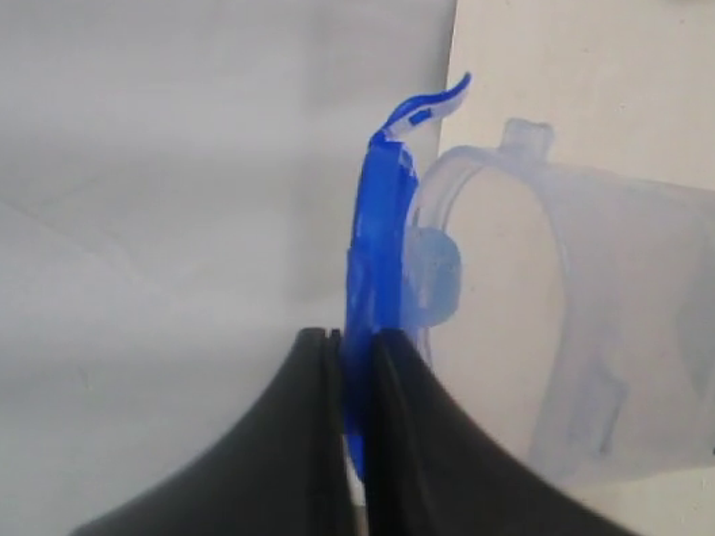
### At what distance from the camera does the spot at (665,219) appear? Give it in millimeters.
approx. 138 millimeters

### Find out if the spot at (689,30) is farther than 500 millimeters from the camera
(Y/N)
N

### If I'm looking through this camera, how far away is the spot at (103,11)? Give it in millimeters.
approx. 440 millimeters

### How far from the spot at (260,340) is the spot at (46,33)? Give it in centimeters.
approx. 26.1 centimeters

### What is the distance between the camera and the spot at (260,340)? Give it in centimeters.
approx. 52.2 centimeters

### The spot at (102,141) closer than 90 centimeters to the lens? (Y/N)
Y

